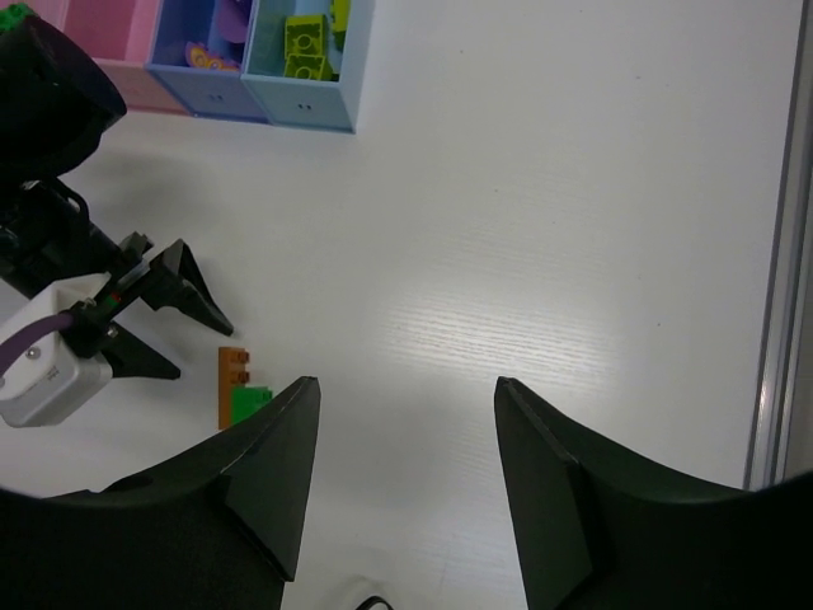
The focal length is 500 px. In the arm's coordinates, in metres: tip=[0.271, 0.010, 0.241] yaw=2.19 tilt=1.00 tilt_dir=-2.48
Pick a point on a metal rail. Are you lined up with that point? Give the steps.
Metal rail: pixel (779, 257)
Going straight down, the gripper lands at: (430, 382)
Offset right in the picture ≈ 0.286 m
Offset up in the picture ≈ 0.100 m
Picture right, in the arm's axes = (cos(yaw), sin(yaw)) = (cos(2.19), sin(2.19)) = (-0.580, 0.814)
Picture up, in the arm's axes = (-sin(yaw), cos(yaw)) = (-0.814, -0.580)
Move = offset right × picture right + offset up × picture up = 0.286 × (-0.580, 0.814) + 0.100 × (-0.814, -0.580) = (-0.247, 0.175) m
Goal = tip + move = (0.271, 0.010) + (-0.247, 0.175) = (0.024, 0.185) m
Distance to move = √((-0.247)² + 0.175²) = 0.303 m
Lined up (within 0.02 m)? 0.303 ≥ 0.02, so no
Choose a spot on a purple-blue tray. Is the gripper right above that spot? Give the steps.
Purple-blue tray: pixel (203, 92)
Going straight down, the gripper lands at: (430, 382)
Offset right in the picture ≈ -0.176 m
Offset up in the picture ≈ 0.227 m
Picture right, in the arm's axes = (cos(yaw), sin(yaw)) = (cos(2.19), sin(2.19)) = (-0.580, 0.814)
Picture up, in the arm's axes = (-sin(yaw), cos(yaw)) = (-0.814, -0.580)
Move = offset right × picture right + offset up × picture up = -0.176 × (-0.580, 0.814) + 0.227 × (-0.814, -0.580) = (-0.083, -0.275) m
Goal = tip + move = (0.271, 0.010) + (-0.083, -0.275) = (0.188, -0.265) m
Distance to move = √((-0.083)² + (-0.275)²) = 0.287 m
Lined up (within 0.02 m)? 0.287 ≥ 0.02, so no
